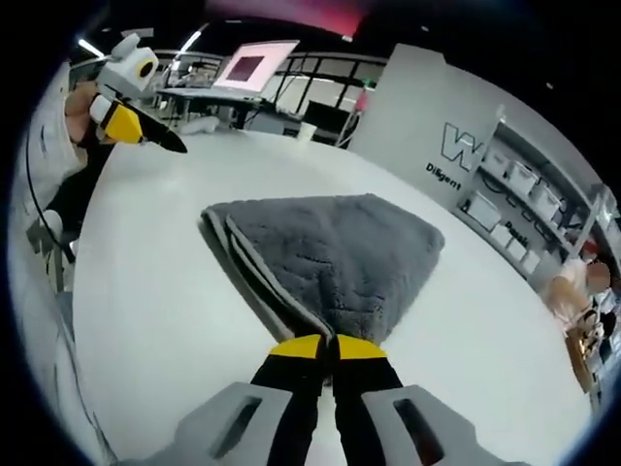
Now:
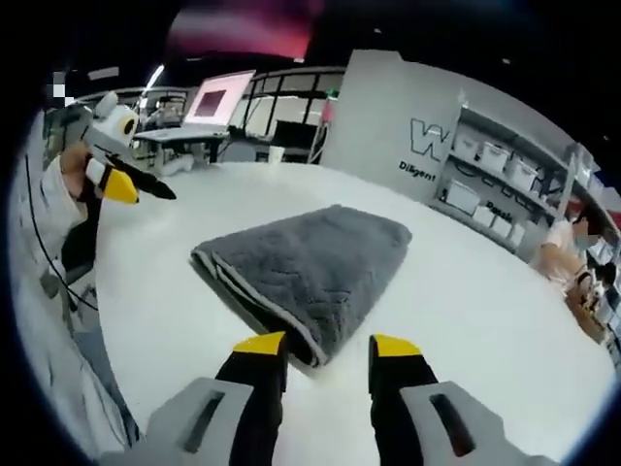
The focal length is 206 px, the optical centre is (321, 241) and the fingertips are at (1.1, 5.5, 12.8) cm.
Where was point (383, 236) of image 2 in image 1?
[418, 237]
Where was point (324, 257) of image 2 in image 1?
[356, 250]
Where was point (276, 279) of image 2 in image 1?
[302, 267]
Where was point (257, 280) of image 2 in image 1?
[279, 264]
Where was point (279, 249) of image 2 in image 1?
[309, 230]
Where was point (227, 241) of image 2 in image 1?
[246, 208]
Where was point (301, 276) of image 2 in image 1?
[333, 268]
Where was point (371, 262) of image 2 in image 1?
[405, 265]
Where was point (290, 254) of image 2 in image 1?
[322, 237]
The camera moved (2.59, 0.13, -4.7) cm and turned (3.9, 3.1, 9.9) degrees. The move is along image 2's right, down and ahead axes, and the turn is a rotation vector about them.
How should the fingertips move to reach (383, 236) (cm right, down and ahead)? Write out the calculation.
Match in image 1: (418, 237)
Lens distortion: too large to triangulate
Estimated depth ~ 35.8 cm
Right of the camera ~ 11.1 cm
Down from the camera ~ -0.9 cm
Offset = (right, down, depth) - fingertips = (11.1, -0.9, 35.8) - (1.1, 5.5, 12.8) = (10.0, -6.4, 23.0) cm
Between the fingers? no
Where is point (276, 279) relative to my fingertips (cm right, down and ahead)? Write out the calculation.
Match in image 1: (302, 267)
Lens distortion: small
Without the rotation = (302, 267) rotated by (-3.9, -3.1, -9.9) degrees = (297, 285)
Shift in x = 297 - 276 = 21 px
Pixels from centre = 297 - 321 = -24 px
Depth = (focal length * move right - pixels from centre * move ahead) / shift = (206 * 2.59 - (-24) * (-4.7)) / 21 = (533.54 - 112.8) / 21 = 420.74 / 21 = 20.0 cm
Right of the camera ~ -4.6 cm
Down from the camera ~ 3.8 cm
Offset = (right, down, depth) - fingertips = (-4.6, 3.8, 20.0) - (1.1, 5.5, 12.8) = (-5.7, -1.7, 7.2) cm
Between the fingers? no
